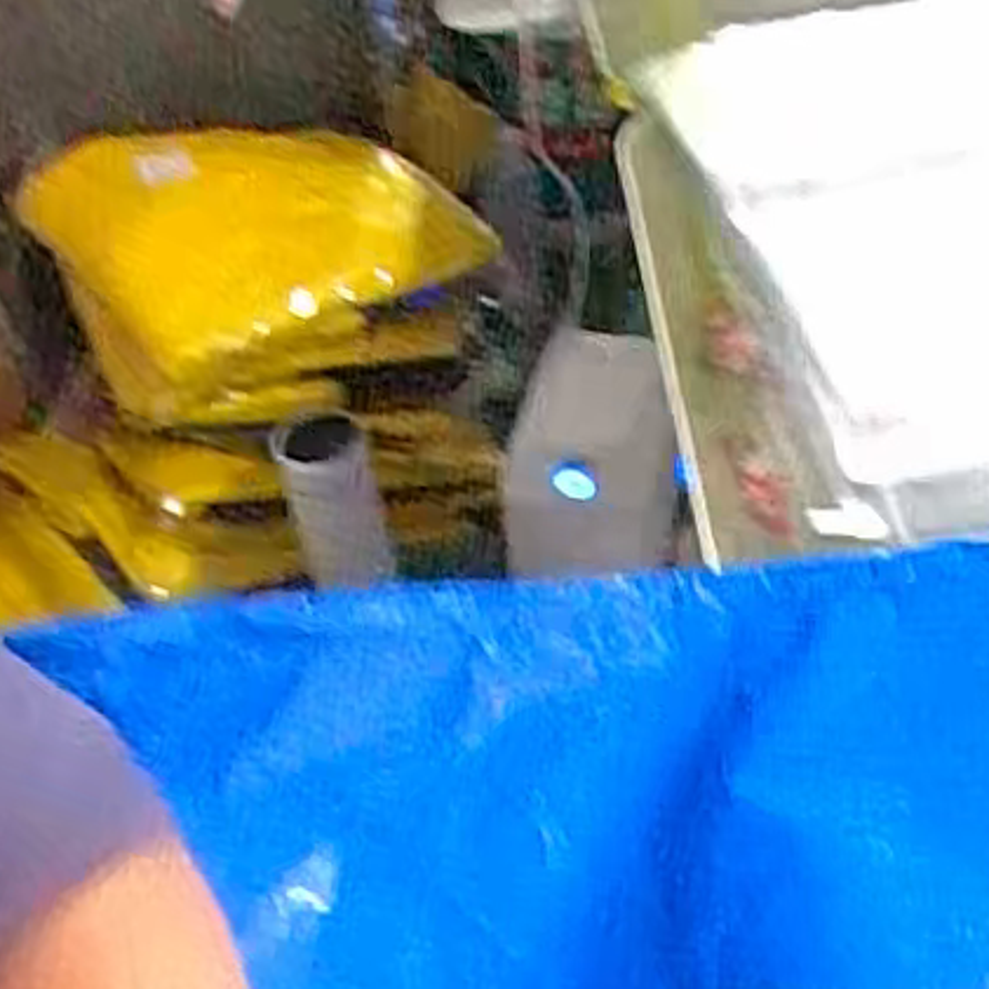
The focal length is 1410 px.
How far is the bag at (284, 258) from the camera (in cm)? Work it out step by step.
Edge pixels: (86, 338), (492, 227)
Physical size ≈ 30.6 cm
Apparent size = √((492 − 86)² + (338 − 227)²) = 421 px
Depth = focal length × physical size / apparent size = 1410 × 30.6 / 421 = 102.5 cm
